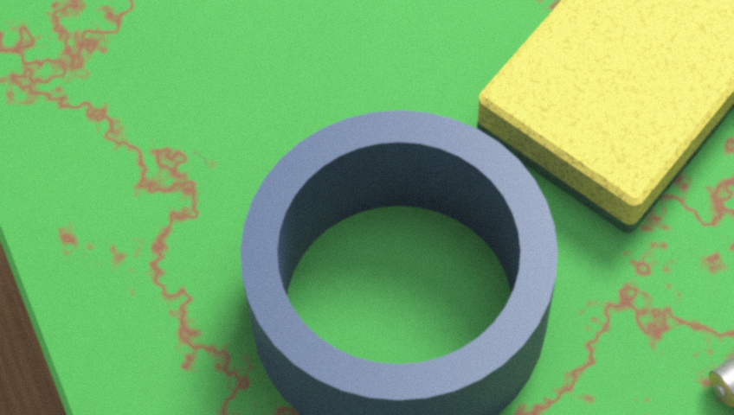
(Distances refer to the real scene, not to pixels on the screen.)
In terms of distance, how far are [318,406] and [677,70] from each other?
16.9cm

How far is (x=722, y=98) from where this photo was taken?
0.660m

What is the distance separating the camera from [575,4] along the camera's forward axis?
2.216 feet

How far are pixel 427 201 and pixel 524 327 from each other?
8.0 centimetres

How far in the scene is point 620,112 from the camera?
2.156 feet

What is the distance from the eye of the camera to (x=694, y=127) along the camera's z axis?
0.654 meters

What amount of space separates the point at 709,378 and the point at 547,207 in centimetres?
8.0

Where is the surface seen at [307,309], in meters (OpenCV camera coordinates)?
(-0.020, 0.034, 0.655)

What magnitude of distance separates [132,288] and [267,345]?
0.070 metres

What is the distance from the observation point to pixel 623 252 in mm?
662

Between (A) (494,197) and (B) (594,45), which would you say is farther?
(B) (594,45)

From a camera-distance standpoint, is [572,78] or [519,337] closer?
[519,337]

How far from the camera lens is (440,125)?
24.80 inches

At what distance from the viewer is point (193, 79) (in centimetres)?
69.4

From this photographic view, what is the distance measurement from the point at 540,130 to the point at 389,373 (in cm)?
11.0

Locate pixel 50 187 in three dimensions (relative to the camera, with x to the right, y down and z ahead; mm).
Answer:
(-109, -7, 677)

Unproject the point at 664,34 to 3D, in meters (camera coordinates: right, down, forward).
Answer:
(0.102, -0.059, 0.670)

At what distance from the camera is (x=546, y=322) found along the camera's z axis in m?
0.627

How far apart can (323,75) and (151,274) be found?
0.313 ft

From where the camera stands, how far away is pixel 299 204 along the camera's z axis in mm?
630
